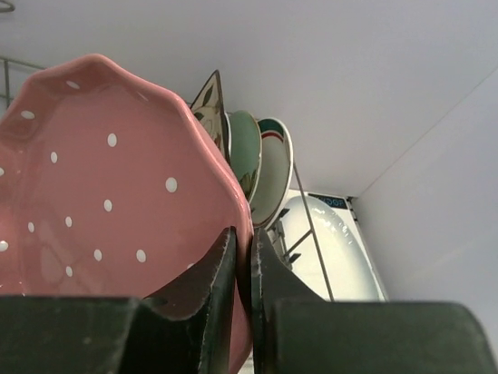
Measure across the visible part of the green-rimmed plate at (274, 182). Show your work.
Physical span ~ 16.6 cm
Edge pixels: (267, 226), (278, 120)
Apparent span = sqrt((278 - 267)**2 + (226 - 120)**2) = 107 px
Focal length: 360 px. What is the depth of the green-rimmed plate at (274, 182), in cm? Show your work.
Depth = focal length * physical span / apparent span = 360 * 16.6 / 107 = 55.9 cm
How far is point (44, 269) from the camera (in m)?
0.21
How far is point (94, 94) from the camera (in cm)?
18.6
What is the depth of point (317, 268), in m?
0.70
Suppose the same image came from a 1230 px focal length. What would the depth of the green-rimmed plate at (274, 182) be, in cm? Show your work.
Depth = focal length * physical span / apparent span = 1230 * 16.6 / 107 = 190.8 cm
